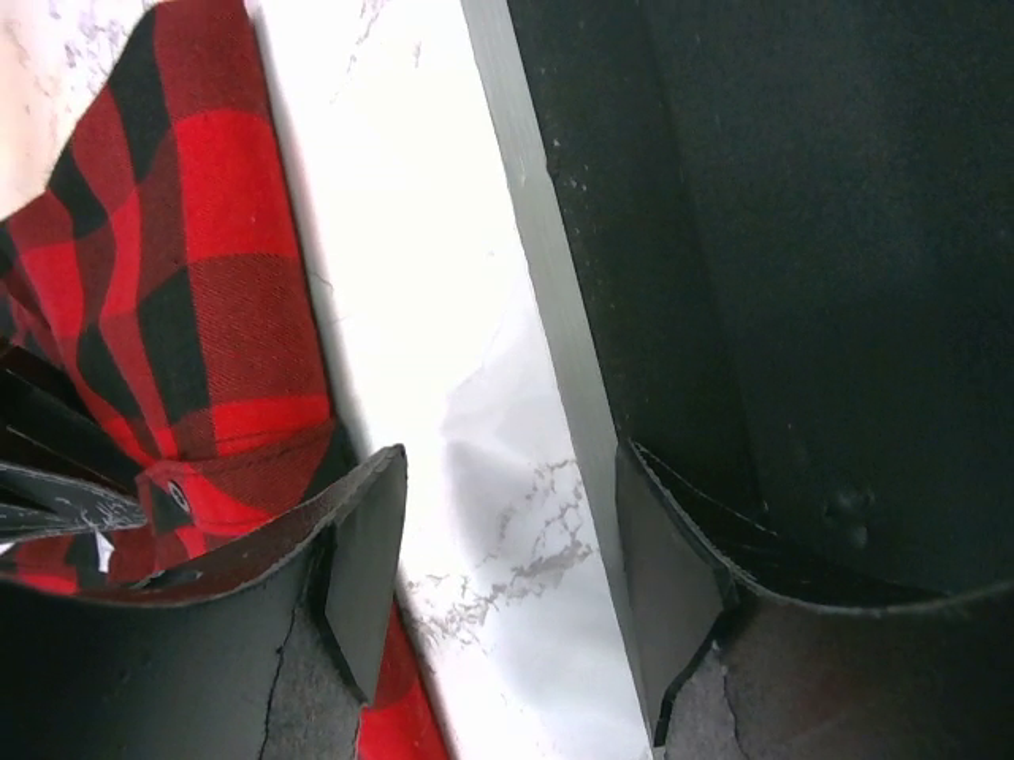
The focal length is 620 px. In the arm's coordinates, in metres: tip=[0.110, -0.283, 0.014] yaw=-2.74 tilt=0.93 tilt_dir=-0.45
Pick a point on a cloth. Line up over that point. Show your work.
Cloth: pixel (152, 277)
Going straight down, the gripper lands at: (520, 455)
Error right in the picture ≈ -0.116 m
Error up in the picture ≈ 0.042 m
Picture right, in the arm's axes = (cos(yaw), sin(yaw)) = (cos(-2.74), sin(-2.74)) = (-0.920, -0.391)
Picture up, in the arm's axes = (-sin(yaw), cos(yaw)) = (0.391, -0.920)
Move = error right * picture right + error up * picture up = -0.116 * (-0.920, -0.391) + 0.042 * (0.391, -0.920) = (0.123, 0.007) m
Target = tip + move = (0.110, -0.283) + (0.123, 0.007) = (0.233, -0.276) m
Length of the move = sqrt(0.123^2 + 0.007^2) = 0.123 m
Lined up before moving (within 0.02 m)? 0.123 >= 0.02, so no
